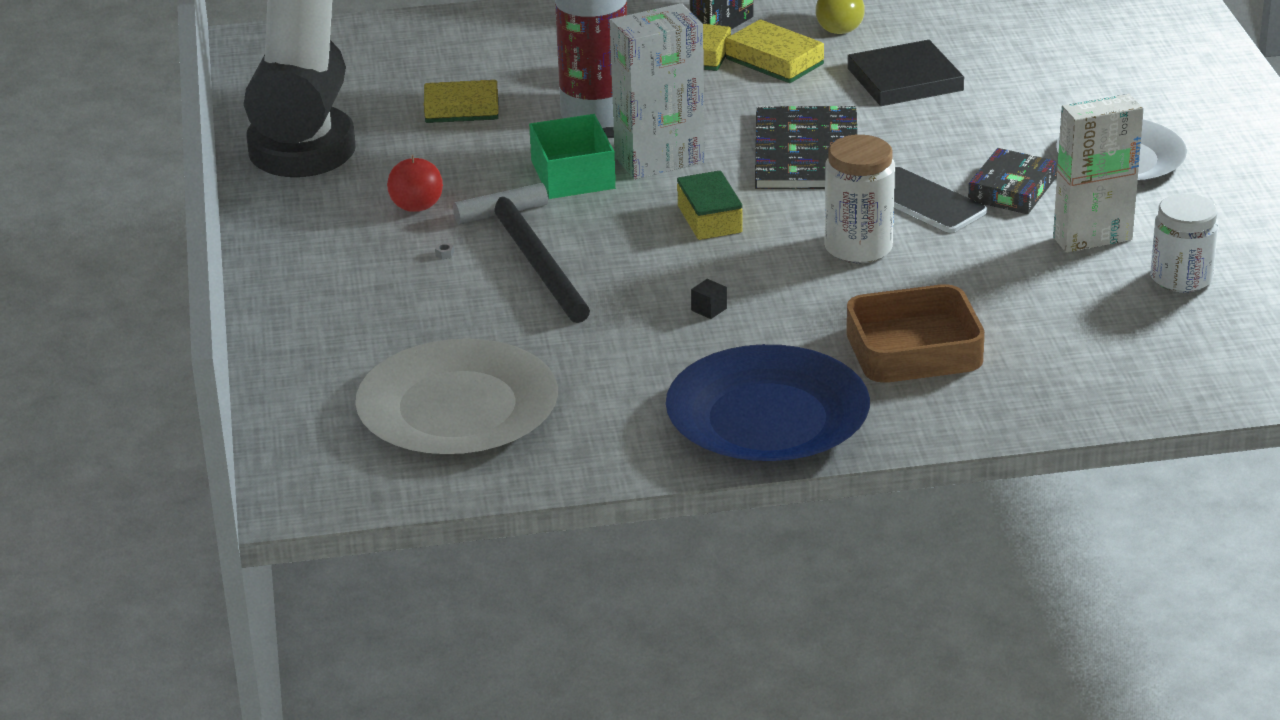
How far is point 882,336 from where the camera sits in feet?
9.983

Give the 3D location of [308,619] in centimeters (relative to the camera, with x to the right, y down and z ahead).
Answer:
(-45.7, 35.8, 381.8)

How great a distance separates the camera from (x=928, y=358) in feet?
9.732

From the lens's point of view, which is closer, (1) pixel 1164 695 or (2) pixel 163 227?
(1) pixel 1164 695

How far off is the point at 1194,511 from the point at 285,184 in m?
1.434

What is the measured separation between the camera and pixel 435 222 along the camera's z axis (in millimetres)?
3277

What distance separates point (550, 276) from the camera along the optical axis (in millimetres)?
3127

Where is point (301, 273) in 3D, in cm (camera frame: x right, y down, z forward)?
(-39.0, -10.0, 319.0)

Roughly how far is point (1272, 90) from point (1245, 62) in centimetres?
7.9

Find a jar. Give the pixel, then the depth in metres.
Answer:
(859, 198), 3.120 metres

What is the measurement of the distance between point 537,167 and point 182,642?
905mm

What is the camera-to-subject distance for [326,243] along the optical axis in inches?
127.70

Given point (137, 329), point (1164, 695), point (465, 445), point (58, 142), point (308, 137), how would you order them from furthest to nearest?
point (58, 142), point (137, 329), point (1164, 695), point (308, 137), point (465, 445)

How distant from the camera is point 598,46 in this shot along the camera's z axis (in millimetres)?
3393

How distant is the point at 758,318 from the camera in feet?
10.122

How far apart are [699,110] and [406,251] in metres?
0.401

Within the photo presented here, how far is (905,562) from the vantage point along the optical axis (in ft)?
12.754
